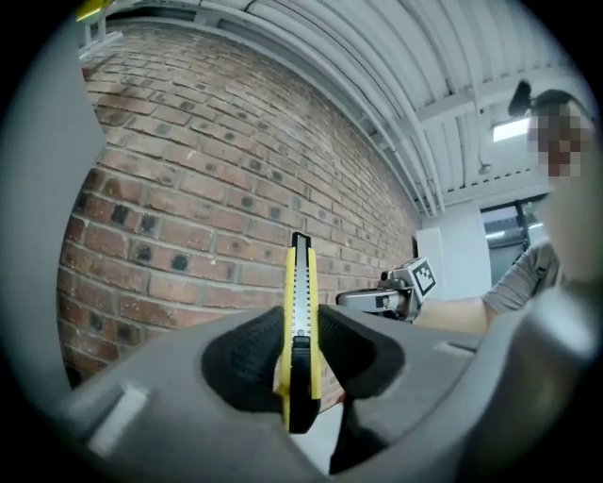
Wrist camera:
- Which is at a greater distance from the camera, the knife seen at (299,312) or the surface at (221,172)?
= surface at (221,172)
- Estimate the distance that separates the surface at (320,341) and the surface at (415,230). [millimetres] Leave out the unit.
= 2264
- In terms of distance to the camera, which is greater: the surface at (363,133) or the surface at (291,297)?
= surface at (363,133)
